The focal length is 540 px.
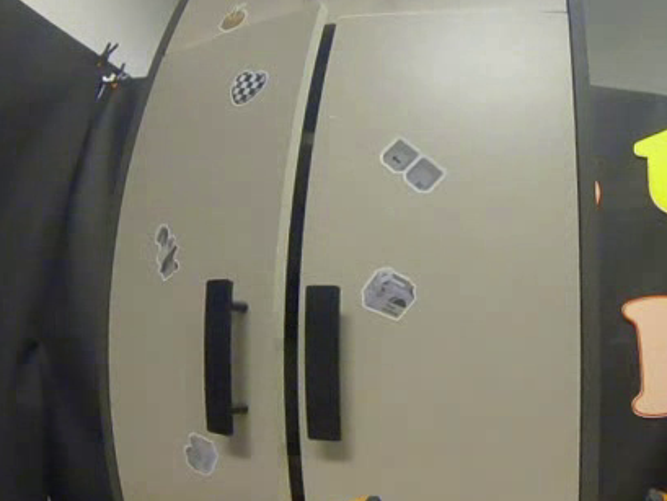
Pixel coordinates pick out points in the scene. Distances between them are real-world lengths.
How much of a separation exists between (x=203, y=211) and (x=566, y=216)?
34.1cm

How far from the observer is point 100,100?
123.9 cm

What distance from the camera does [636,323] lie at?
104.0 centimetres

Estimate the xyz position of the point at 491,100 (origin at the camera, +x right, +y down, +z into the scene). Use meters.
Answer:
(0.135, -0.156, 0.437)

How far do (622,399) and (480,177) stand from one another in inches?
35.90

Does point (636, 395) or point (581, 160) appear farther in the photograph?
point (636, 395)

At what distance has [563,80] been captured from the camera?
428mm

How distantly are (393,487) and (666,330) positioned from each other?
97.1 cm

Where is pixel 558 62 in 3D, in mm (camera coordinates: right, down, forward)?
(201, -210, 435)

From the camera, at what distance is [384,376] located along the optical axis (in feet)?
1.305

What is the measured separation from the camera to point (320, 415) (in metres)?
0.392

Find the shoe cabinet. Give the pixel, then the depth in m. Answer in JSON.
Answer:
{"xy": [357, 338], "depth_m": 0.412}

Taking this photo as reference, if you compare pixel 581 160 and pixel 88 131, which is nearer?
pixel 581 160

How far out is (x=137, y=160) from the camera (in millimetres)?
572

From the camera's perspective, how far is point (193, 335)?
1.565 ft

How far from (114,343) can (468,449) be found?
1.256 ft

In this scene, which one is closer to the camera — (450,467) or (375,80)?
(450,467)

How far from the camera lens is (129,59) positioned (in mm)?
1392
